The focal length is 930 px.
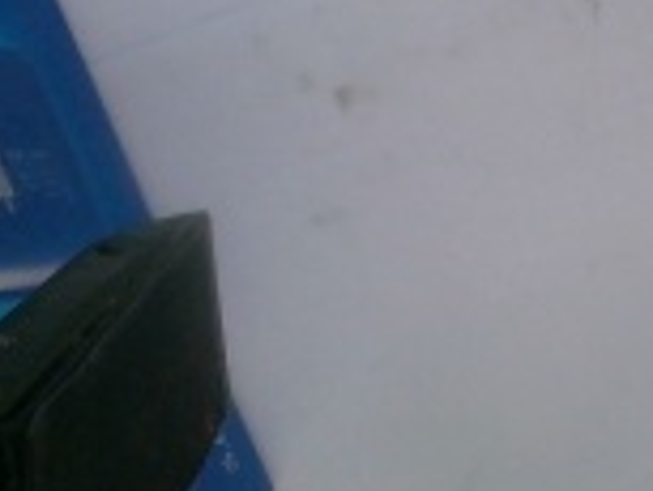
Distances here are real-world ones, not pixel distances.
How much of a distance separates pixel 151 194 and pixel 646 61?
17.4 cm

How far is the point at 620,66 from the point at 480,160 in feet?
0.189

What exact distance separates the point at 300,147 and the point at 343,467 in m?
0.113

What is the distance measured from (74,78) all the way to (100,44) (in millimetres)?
21

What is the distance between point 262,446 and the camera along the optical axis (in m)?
0.334

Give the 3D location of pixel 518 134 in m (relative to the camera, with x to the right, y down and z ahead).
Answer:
(0.066, -0.038, 0.308)

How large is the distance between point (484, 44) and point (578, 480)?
0.513ft

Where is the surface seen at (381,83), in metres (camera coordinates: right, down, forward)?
(0.019, -0.055, 0.312)

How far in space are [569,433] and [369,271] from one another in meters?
0.091

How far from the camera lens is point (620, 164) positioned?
305mm

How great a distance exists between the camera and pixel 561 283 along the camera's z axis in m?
0.313

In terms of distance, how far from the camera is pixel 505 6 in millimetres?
303

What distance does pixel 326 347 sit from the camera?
0.327m

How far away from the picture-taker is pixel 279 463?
0.334 meters

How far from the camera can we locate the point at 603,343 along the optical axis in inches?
12.37

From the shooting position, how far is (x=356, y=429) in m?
0.329

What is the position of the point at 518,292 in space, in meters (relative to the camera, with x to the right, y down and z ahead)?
(0.067, 0.016, 0.315)

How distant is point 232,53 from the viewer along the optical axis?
31.7 centimetres
